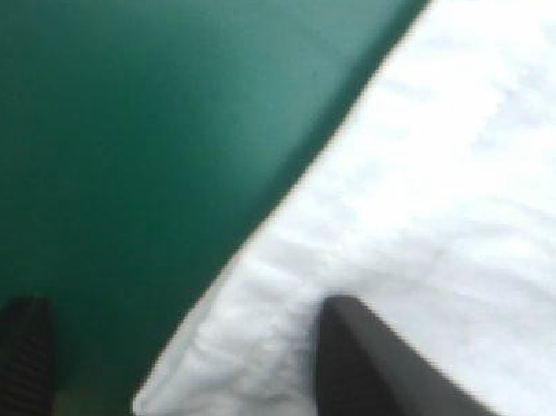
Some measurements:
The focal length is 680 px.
**Give the horizontal offset in the image from the fingertips to the cloth near column 461, row 206. Answer in a sentence.**
That's 0.045 meters to the right.

**How big a vertical shift, in the end effector's frame, aims the gripper at the cloth near column 461, row 206? Tell me briefly.**
Approximately 0.025 meters up.

